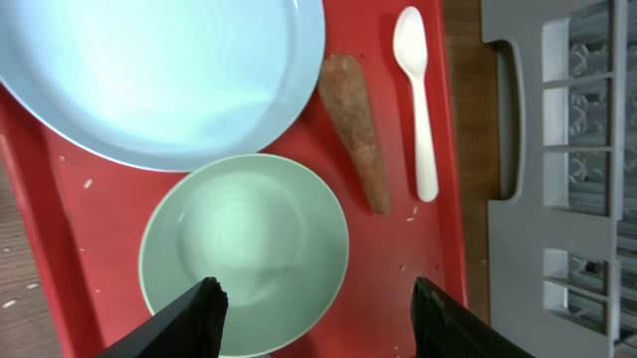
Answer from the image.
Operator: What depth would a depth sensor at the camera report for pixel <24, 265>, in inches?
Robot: 7.2 inches
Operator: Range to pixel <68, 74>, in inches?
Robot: 7.0 inches
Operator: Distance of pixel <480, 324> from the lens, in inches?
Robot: 2.6 inches
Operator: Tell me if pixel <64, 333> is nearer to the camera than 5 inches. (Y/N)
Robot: N
